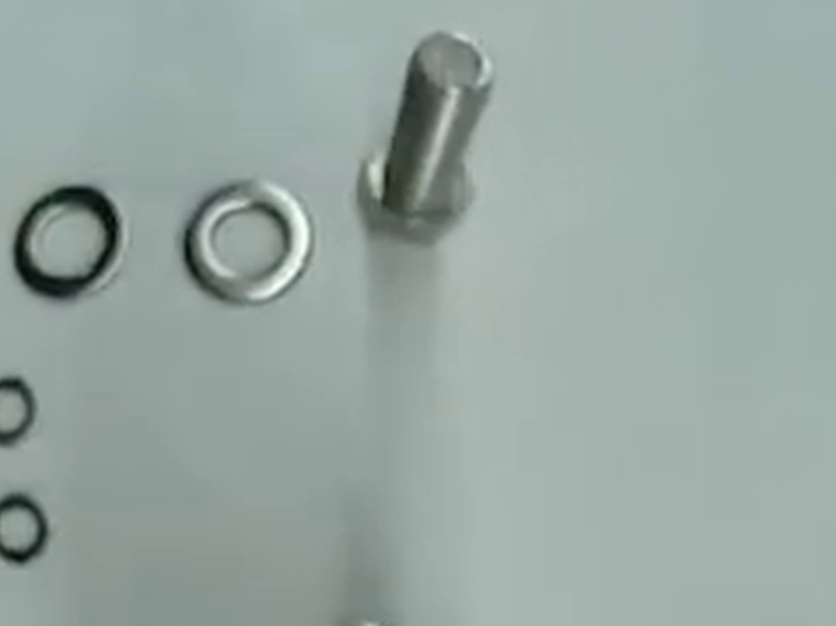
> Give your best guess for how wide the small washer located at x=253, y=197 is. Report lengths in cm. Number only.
3.4
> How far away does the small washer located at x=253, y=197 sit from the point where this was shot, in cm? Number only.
20.5
